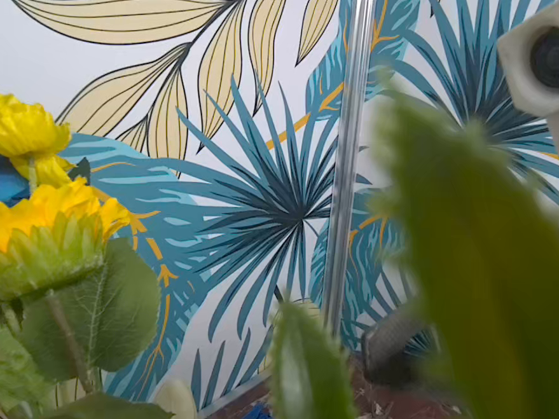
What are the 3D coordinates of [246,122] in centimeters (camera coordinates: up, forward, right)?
(13.4, 71.2, -5.0)

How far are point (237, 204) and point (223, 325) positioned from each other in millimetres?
206

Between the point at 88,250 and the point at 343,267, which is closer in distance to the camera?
the point at 88,250

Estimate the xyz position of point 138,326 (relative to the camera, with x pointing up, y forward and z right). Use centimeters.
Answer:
(-6.3, 25.8, -8.0)

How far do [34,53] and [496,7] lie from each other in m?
0.644

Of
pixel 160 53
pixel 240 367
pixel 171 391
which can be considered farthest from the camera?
pixel 240 367

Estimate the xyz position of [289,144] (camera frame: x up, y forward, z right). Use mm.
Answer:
(113, 790, 23)

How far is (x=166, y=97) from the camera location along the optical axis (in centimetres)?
60.6

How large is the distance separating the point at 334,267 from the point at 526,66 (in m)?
0.828

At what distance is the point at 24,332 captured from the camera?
24.2cm

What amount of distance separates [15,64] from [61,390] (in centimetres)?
35.8

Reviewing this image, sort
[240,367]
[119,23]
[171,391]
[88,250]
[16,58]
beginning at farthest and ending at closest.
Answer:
1. [240,367]
2. [119,23]
3. [16,58]
4. [171,391]
5. [88,250]

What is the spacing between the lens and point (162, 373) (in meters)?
0.700

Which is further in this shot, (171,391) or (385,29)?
(385,29)

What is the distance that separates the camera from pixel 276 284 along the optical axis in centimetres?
85.4

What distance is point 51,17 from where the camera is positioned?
49.0 centimetres

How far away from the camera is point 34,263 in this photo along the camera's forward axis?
21.2 centimetres

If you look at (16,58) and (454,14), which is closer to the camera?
(16,58)

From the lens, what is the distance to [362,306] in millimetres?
943

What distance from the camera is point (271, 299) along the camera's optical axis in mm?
855

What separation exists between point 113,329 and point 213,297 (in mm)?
497

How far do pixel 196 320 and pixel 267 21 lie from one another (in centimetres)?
47.0

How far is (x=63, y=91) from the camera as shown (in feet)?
1.691
